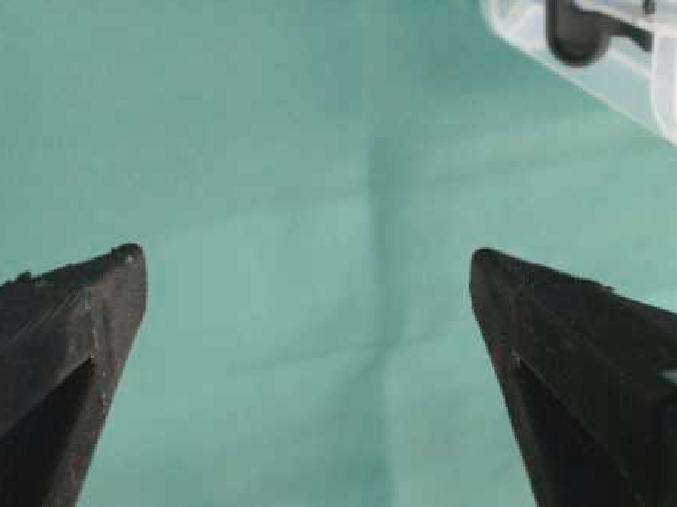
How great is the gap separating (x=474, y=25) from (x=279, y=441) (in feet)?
0.718

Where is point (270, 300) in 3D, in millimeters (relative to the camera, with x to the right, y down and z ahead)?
(-31, 22, 450)

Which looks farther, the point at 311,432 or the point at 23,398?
the point at 311,432

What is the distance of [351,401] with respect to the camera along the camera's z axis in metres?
0.484

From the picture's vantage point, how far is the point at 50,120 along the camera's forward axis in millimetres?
391

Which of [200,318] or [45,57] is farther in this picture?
[200,318]

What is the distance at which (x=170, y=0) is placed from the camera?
384 mm

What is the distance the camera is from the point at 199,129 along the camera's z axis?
0.409 meters

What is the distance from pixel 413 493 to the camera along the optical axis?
0.517 meters

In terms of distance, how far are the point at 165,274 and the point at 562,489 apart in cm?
32.0

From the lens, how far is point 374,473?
1.659 feet

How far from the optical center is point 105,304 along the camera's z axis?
5.69 inches

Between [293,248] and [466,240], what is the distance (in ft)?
0.274

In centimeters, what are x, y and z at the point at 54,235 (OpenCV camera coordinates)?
(-12.0, -0.7, 41.1)

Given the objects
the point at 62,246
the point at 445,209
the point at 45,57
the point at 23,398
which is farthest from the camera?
the point at 445,209

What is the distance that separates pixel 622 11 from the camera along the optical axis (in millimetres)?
298

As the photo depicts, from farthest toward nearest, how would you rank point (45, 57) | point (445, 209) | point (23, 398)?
1. point (445, 209)
2. point (45, 57)
3. point (23, 398)

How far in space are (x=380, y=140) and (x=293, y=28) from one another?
0.212 ft

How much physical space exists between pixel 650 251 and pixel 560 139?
8.2 centimetres

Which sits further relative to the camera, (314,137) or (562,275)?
(314,137)

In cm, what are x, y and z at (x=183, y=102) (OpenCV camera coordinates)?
(-6.4, -6.3, 40.2)

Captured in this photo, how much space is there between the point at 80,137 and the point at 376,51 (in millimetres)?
129

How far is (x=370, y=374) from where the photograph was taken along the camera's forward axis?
1.575 ft
